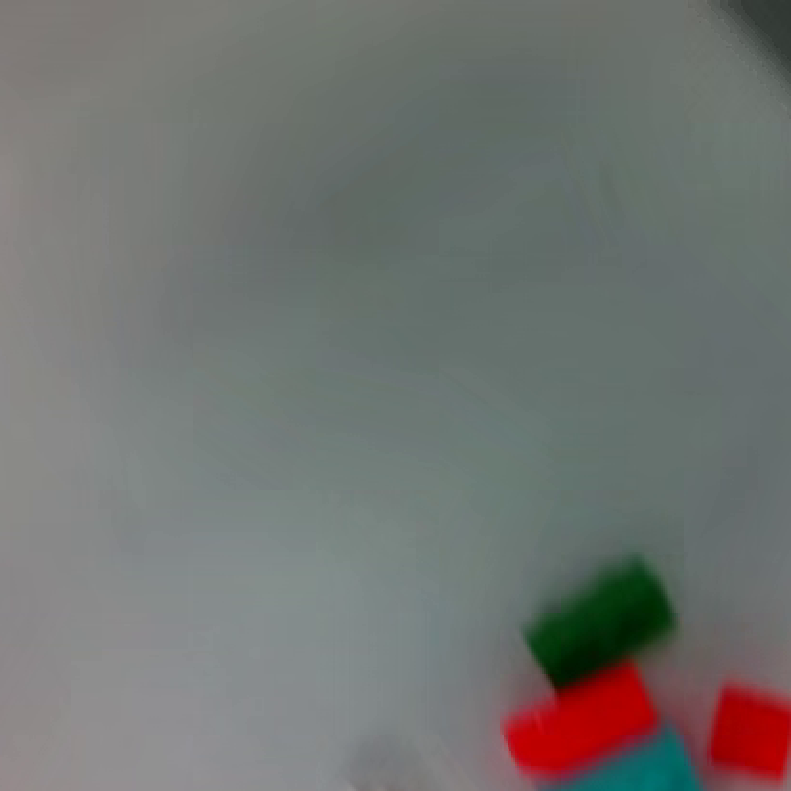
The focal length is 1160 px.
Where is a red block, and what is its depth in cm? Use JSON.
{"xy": [755, 723], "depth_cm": 25.7}
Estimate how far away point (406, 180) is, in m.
0.308
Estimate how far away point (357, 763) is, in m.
0.271
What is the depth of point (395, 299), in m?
0.300
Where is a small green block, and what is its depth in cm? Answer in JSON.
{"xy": [619, 613], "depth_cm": 26.5}
